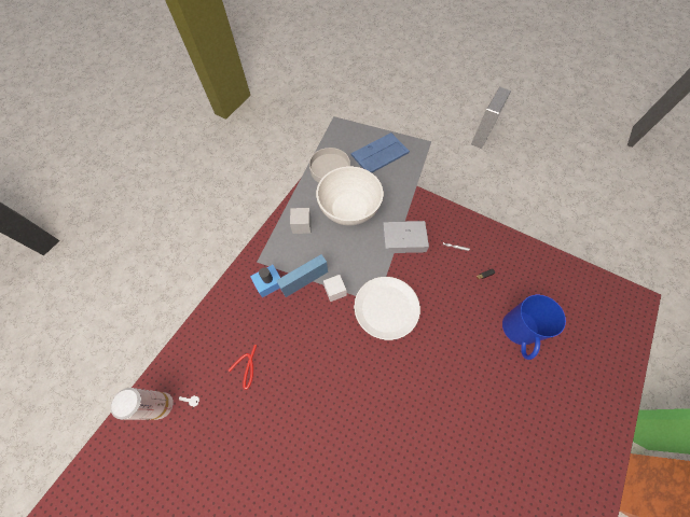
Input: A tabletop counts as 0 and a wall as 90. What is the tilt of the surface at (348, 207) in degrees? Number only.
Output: 0
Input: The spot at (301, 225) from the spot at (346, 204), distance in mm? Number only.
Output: 155
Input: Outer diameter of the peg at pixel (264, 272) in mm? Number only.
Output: 25
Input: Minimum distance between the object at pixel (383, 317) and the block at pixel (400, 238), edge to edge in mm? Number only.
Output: 73
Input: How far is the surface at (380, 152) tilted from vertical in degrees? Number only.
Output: 85
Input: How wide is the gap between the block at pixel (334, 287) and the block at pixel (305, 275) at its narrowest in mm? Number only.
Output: 29
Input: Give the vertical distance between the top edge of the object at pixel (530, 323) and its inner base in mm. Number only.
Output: 102
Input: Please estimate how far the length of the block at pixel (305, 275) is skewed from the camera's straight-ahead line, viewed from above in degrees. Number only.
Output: 58
